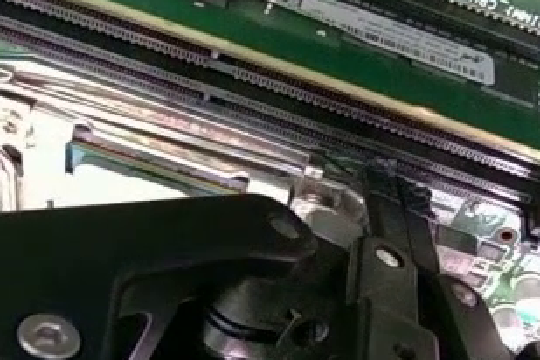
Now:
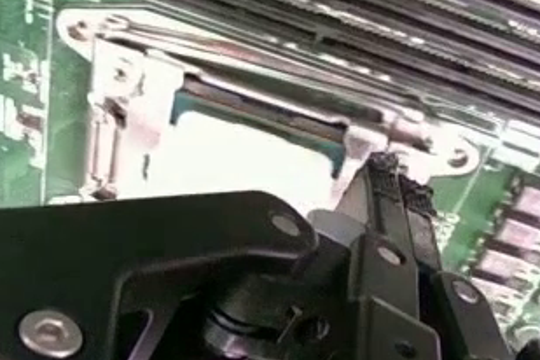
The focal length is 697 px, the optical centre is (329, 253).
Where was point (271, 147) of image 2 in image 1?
hidden
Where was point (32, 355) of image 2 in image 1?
on the gripper
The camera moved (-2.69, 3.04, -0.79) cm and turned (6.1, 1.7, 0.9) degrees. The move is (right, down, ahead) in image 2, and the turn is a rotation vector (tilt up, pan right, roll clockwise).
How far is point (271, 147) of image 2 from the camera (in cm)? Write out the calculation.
Match in image 1: hidden, so can't triangulate
Estimated depth: about 16.5 cm
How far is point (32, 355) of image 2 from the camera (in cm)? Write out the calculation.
Match in image 1: it moves with the camera, so can't triangulate
Estimated depth: about 6.8 cm
